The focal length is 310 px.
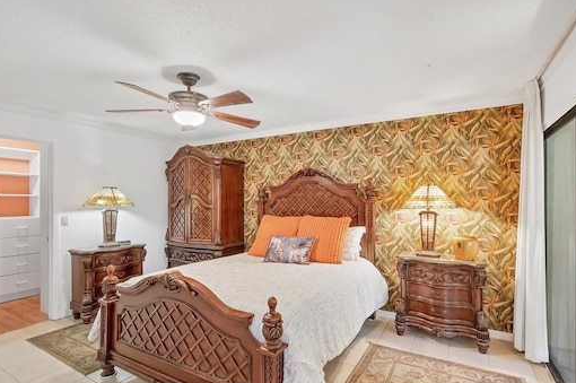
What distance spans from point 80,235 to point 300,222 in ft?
9.41

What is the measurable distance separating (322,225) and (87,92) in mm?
2759

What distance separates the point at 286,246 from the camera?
3345 millimetres

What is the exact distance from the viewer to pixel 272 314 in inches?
67.1

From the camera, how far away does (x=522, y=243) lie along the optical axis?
2814 mm

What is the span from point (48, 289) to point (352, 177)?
159 inches

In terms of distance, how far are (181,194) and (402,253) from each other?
125 inches

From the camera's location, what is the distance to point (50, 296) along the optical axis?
3.63 metres

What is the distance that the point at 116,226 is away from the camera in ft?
14.0

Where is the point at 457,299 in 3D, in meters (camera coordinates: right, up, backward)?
(1.62, -1.04, -2.95)

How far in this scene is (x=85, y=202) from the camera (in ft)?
12.6

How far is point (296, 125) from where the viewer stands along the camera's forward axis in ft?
14.0

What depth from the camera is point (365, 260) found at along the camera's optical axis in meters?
3.51

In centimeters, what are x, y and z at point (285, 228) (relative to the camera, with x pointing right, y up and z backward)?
(-4, -46, -378)

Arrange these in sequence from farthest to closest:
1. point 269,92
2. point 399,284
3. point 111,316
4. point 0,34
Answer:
point 399,284 → point 269,92 → point 111,316 → point 0,34

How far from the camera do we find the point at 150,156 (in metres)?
4.89

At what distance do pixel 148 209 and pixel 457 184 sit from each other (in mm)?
4295

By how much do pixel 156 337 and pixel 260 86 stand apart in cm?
222

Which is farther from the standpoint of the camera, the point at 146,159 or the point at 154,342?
the point at 146,159

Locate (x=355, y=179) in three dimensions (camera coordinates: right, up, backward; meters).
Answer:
(0.84, 0.15, -3.91)

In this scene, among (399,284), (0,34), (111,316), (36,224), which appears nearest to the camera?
(0,34)

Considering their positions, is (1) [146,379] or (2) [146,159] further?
(2) [146,159]

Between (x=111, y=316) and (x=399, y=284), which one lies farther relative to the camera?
(x=399, y=284)
